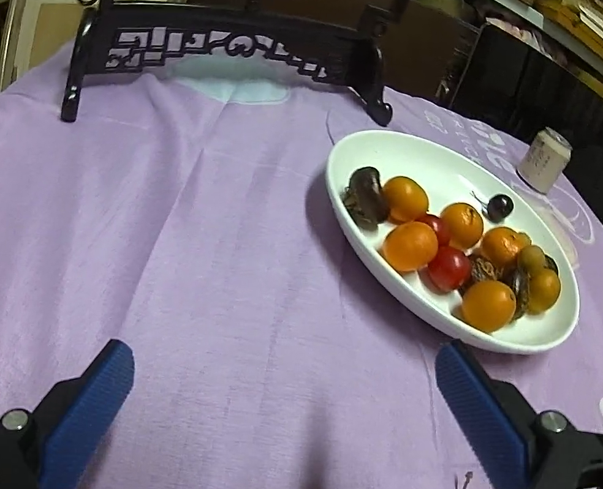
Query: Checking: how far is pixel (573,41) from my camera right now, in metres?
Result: About 0.937 m.
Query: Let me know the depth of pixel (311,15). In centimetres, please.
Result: About 95.6 cm.
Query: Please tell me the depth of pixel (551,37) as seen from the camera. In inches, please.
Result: About 37.5 in.
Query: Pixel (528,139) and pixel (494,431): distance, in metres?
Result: About 1.294 m.
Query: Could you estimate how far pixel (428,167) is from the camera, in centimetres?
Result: About 37.5 cm.
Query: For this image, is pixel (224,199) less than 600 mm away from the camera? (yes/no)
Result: Yes.
